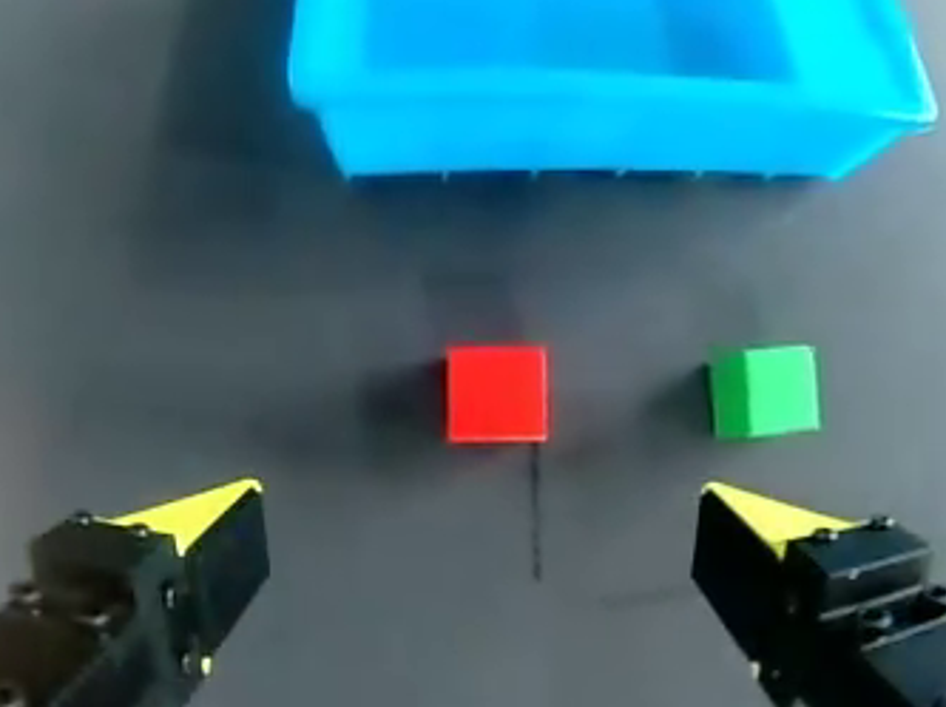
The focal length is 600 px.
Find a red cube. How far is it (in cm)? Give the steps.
Location: (498, 393)
Opposite edges: (444, 394), (549, 394)
Span in pixels = 549 − 444 = 105 px
Actual span ≈ 3.2 cm
Depth = focal length × actual span / span in pixels = 600 × 3.2 / 105 = 18.3 cm
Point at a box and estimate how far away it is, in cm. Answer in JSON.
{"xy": [595, 117], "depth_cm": 18.5}
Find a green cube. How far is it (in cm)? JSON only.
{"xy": [765, 393], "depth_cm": 18.1}
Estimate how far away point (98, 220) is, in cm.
21.9
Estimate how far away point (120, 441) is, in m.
0.196
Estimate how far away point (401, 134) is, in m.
0.191
